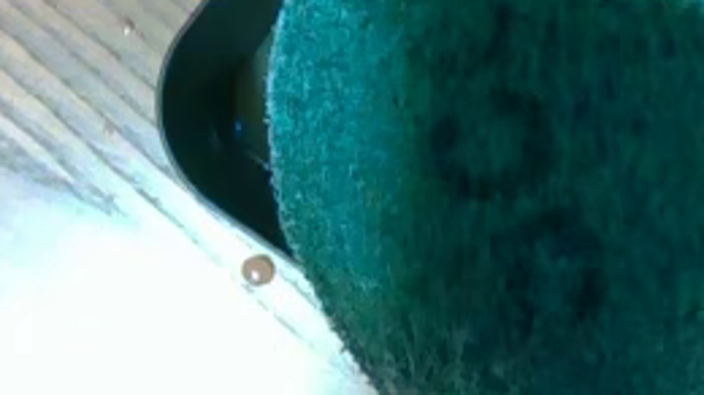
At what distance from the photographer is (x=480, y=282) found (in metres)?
0.065

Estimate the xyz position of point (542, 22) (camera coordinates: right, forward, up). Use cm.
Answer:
(1.4, 6.2, 1.3)

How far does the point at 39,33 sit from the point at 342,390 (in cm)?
11.2

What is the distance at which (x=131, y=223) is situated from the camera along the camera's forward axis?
226mm

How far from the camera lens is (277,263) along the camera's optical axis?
22.5 cm

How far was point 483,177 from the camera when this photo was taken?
0.211ft

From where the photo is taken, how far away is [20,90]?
0.735 feet

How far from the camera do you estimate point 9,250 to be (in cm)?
22.8

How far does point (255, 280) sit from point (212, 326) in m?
0.015

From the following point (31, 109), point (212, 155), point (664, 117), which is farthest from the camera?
point (31, 109)

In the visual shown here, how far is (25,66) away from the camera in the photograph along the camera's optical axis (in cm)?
22.3

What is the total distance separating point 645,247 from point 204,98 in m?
0.149

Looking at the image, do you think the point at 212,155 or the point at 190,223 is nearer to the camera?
the point at 212,155

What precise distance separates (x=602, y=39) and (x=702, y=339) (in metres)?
0.024

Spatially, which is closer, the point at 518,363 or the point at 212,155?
the point at 518,363

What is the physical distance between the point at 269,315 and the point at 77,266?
0.151 feet

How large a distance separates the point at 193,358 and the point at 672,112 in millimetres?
184

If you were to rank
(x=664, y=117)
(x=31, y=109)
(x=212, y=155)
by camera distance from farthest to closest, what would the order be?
(x=31, y=109) → (x=212, y=155) → (x=664, y=117)

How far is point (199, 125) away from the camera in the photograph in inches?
7.73

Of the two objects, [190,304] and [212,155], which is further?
[190,304]

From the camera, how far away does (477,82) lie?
0.064 metres

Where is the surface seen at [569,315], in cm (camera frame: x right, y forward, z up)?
(1.6, 6.3, -0.9)

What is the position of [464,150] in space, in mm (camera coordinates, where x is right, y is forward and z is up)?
(8, 65, 4)
